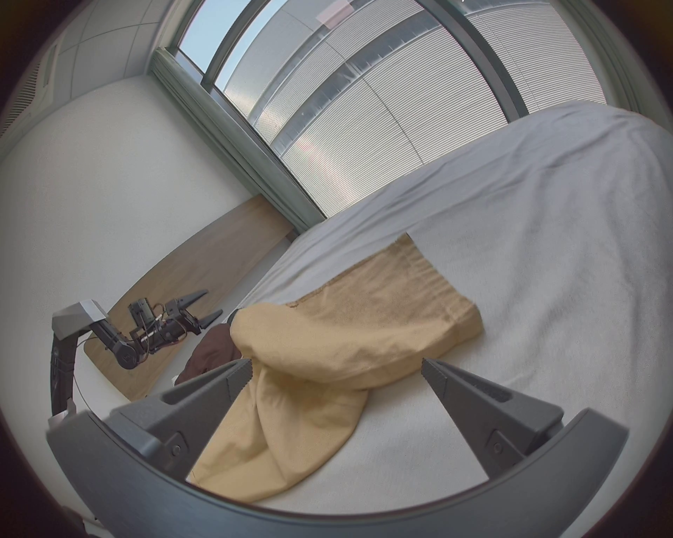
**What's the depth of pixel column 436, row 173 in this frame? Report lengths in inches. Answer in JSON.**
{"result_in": 20.9}

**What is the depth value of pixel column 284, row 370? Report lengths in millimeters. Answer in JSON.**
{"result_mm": 176}

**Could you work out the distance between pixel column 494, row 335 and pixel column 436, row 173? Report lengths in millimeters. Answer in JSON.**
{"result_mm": 607}

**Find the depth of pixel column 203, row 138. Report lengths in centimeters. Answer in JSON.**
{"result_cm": 108.1}

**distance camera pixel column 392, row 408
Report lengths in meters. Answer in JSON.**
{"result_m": 0.125}

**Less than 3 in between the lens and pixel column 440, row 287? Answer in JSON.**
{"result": false}

